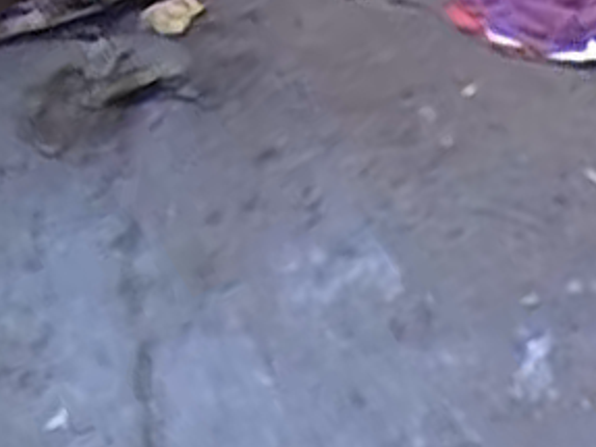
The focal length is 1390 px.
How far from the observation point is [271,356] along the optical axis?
1.028m

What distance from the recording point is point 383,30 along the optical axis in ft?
4.273

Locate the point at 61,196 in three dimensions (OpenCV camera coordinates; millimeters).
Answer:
(-194, -22, 1124)

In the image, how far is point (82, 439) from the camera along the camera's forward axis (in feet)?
3.132

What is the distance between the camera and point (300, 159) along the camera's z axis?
117.2cm

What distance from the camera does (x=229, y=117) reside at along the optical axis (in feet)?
3.989

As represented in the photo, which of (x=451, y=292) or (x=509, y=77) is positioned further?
(x=509, y=77)

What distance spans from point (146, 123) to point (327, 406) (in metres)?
0.338

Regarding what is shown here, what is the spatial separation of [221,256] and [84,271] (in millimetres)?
110

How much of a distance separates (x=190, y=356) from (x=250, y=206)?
6.57 inches

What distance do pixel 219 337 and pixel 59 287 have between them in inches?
5.11

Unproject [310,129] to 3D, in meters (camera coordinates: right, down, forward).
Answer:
(0.010, -0.080, 1.199)

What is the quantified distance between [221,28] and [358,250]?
314 mm

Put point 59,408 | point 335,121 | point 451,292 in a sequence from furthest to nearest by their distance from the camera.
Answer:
point 335,121 > point 451,292 > point 59,408

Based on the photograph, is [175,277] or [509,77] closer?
[175,277]

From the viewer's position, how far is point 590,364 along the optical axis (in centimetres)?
103.7

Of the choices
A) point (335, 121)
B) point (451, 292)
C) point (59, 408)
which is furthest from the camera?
point (335, 121)

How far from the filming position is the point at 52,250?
1.079m

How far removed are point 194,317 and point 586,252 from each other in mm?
310

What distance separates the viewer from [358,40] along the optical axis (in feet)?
4.248

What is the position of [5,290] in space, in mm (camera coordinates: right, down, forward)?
(-224, 51, 1050)

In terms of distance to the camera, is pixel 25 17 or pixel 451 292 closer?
pixel 451 292

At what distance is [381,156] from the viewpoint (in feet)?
3.875
